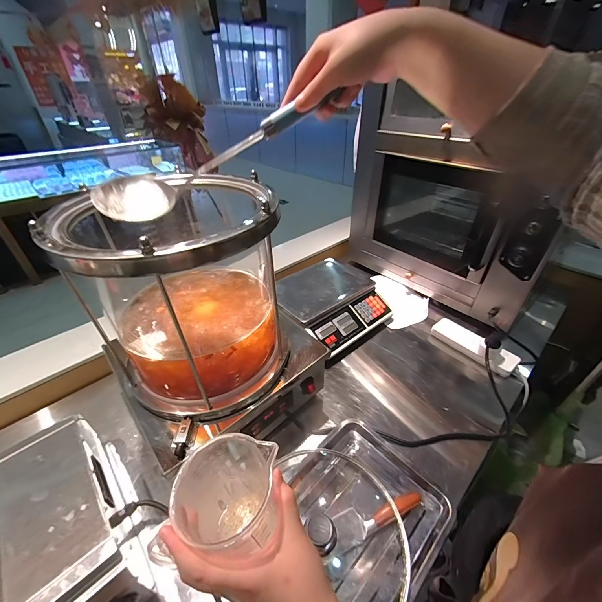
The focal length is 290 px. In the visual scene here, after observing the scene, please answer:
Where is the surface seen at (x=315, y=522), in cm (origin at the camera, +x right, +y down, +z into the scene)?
(2.3, 35.0, 45.6)

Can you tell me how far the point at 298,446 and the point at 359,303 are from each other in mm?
464

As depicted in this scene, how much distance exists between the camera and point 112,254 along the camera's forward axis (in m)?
0.322

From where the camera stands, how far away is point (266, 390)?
0.581m

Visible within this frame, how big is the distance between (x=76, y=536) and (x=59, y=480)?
0.098 metres

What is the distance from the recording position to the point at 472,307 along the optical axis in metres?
0.922

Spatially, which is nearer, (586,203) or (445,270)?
(586,203)

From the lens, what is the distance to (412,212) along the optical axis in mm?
1405

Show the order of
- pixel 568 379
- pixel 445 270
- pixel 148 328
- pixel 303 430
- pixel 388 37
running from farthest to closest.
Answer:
pixel 568 379 > pixel 445 270 > pixel 303 430 > pixel 148 328 > pixel 388 37

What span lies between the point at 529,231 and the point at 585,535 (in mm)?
708

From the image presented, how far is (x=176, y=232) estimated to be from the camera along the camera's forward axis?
24.49 inches

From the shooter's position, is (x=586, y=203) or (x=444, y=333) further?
(x=444, y=333)

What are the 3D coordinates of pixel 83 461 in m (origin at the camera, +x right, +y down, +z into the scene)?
(-0.354, 0.261, 0.467)

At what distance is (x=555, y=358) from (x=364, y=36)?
1.372 metres

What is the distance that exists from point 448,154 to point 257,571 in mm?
921

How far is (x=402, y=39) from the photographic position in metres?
0.259

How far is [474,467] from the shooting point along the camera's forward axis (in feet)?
1.981

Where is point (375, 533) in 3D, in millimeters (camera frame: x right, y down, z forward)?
(129, 404, 501)

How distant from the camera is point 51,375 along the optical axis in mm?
760

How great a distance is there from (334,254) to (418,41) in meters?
1.029

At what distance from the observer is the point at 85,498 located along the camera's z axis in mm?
427

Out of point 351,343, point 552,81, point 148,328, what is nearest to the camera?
point 552,81

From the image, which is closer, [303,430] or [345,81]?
[345,81]
